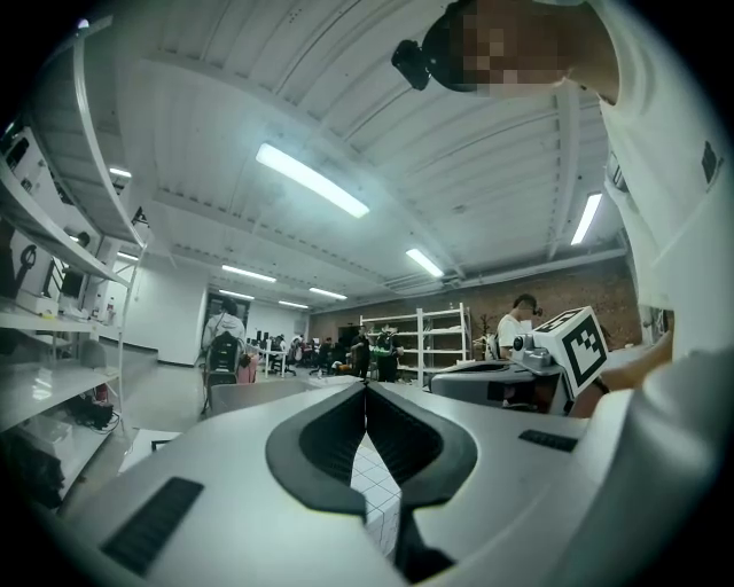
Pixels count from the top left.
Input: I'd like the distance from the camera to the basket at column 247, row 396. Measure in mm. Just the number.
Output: 551
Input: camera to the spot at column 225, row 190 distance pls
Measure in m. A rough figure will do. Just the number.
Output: 1.78
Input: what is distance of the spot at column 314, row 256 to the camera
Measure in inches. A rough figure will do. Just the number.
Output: 130
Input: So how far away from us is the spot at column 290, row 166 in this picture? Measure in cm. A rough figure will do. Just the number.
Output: 124
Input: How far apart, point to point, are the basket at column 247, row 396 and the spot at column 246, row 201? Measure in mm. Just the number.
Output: 2626
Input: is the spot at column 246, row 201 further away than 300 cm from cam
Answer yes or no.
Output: no
